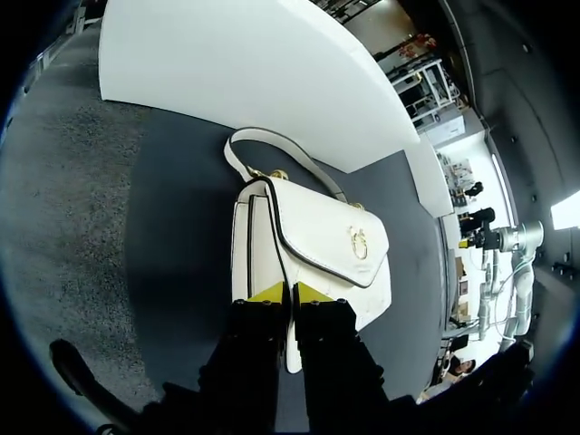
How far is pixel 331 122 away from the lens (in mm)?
207

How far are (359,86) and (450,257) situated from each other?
1.947m

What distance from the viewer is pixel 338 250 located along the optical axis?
14.2cm

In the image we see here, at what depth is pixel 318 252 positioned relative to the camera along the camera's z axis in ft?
0.422

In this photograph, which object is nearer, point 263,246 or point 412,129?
point 263,246

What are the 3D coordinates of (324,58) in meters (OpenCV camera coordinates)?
(0.031, -0.138, 0.124)

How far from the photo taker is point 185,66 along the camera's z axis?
0.373 ft

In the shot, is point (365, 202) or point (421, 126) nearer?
point (365, 202)

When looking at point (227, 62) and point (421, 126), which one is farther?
point (421, 126)

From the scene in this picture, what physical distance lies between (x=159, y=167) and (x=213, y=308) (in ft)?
0.444

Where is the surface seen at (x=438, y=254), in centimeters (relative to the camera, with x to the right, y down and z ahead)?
(83.9, 21.5, 83.1)

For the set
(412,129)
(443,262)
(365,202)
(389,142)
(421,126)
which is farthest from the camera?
(421,126)

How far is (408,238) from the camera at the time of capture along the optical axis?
1.577ft

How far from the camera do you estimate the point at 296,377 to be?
0.166 m

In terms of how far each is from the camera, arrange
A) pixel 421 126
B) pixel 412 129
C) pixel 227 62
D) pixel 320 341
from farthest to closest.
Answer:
1. pixel 421 126
2. pixel 412 129
3. pixel 227 62
4. pixel 320 341

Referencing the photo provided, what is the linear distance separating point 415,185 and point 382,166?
387 millimetres

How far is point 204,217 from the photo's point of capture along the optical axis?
161mm

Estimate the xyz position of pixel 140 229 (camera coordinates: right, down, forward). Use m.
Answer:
(-0.121, 0.011, 0.122)

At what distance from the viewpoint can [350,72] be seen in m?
0.136

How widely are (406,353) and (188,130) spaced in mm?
665

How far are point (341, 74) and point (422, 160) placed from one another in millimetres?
806

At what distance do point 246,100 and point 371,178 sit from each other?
0.330 metres

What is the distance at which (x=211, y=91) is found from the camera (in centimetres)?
14.7
